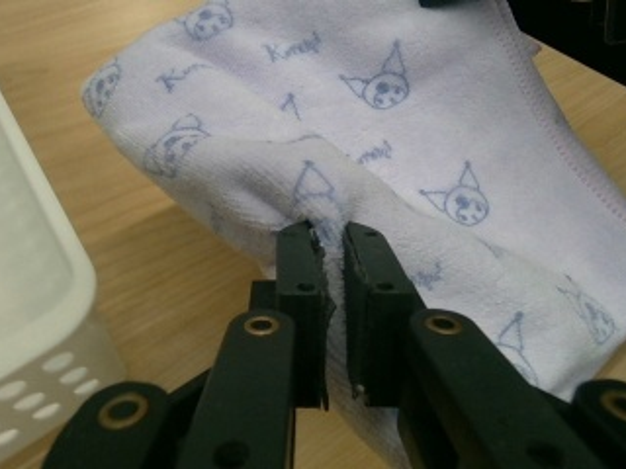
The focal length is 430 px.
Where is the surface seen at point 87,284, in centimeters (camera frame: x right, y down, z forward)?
(-6.3, 1.4, 11.4)

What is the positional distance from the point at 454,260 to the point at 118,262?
165 millimetres

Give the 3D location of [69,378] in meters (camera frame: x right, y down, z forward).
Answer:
(-0.085, 0.050, 0.141)

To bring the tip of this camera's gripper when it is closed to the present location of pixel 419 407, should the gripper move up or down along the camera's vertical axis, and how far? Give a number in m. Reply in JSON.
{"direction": "down", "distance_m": 0.022}

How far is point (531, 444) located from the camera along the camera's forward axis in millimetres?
51

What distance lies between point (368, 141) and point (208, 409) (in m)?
0.141

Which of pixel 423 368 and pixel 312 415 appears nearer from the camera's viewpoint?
pixel 423 368

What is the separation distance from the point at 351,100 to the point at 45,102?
0.226m

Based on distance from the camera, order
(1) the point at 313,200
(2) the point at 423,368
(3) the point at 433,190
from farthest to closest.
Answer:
(3) the point at 433,190 → (1) the point at 313,200 → (2) the point at 423,368

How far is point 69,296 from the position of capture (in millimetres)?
111

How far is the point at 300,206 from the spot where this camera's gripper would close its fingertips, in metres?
0.016

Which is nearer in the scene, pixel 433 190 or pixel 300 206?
pixel 300 206

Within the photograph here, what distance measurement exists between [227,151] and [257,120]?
2.9cm

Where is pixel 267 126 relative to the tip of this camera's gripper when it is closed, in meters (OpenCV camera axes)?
(-0.017, -0.045, 0.031)

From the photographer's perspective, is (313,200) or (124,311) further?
(124,311)

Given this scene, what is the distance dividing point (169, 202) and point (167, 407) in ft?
0.653

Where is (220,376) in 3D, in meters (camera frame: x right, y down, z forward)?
(-0.013, 0.020, 0.060)

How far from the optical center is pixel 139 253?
21.7 cm

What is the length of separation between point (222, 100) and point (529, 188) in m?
0.133

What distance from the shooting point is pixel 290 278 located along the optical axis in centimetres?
8.3

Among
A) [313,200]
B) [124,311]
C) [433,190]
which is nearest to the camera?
[313,200]

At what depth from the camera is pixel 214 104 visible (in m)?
0.147

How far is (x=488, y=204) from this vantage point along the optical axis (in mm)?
178

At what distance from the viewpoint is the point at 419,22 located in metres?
0.190

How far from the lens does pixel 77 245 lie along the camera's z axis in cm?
12.1

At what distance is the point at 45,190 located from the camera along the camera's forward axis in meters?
0.132

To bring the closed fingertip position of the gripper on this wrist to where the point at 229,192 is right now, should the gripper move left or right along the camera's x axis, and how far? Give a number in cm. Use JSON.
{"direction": "left", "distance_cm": 2.5}
